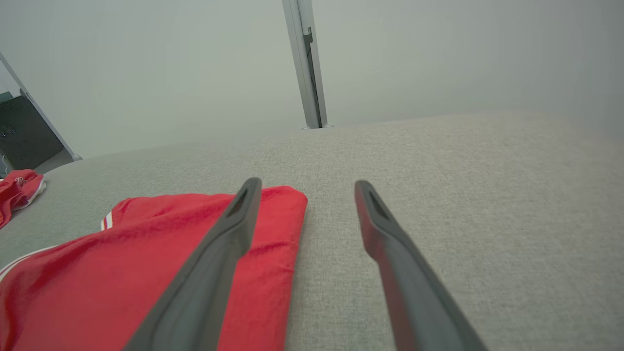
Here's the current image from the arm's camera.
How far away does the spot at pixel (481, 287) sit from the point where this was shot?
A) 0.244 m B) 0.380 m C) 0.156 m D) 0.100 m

C) 0.156 m

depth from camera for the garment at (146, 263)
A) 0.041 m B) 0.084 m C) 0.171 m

C) 0.171 m

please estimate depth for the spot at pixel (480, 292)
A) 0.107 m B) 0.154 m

B) 0.154 m

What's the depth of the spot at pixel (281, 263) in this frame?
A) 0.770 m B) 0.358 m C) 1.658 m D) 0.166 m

D) 0.166 m

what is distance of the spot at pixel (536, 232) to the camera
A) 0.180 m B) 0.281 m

A) 0.180 m

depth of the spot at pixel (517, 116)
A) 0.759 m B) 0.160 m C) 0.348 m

C) 0.348 m

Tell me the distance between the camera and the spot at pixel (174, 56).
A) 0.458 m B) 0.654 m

B) 0.654 m

